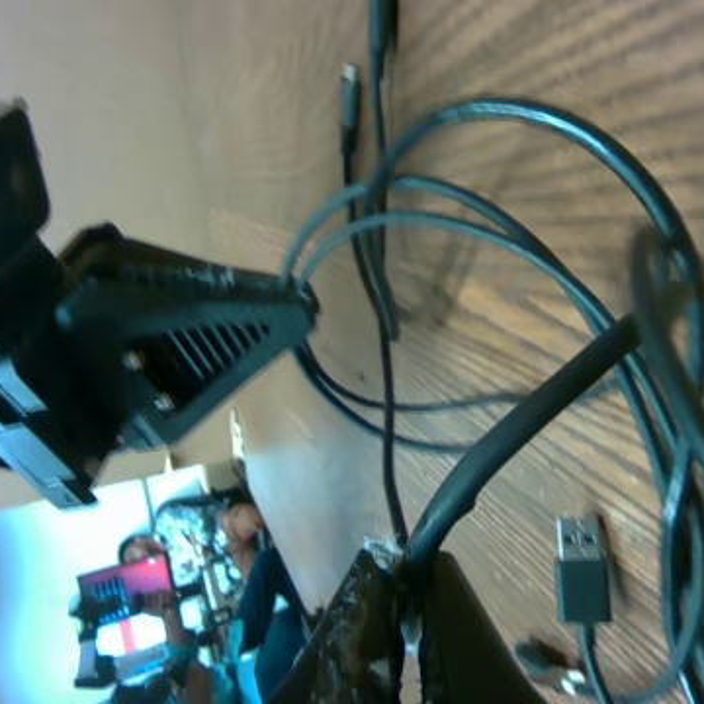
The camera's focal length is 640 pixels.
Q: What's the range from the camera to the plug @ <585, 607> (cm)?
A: Roughly 18.2 cm.
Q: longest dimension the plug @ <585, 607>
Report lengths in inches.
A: Probably 1.2 in.
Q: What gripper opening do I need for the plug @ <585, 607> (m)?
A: roughly 0.014 m
